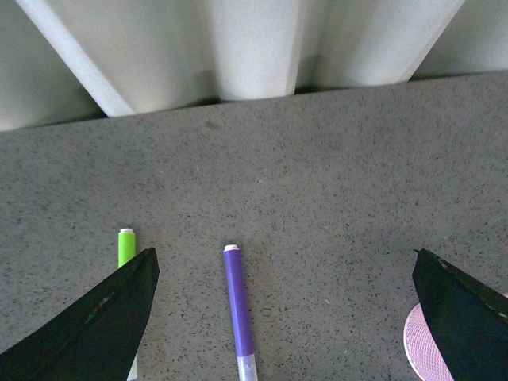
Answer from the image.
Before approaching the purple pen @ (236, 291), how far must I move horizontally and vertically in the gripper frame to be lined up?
0.024 m left, 0.149 m down

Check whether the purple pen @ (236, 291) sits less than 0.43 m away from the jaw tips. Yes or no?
Yes

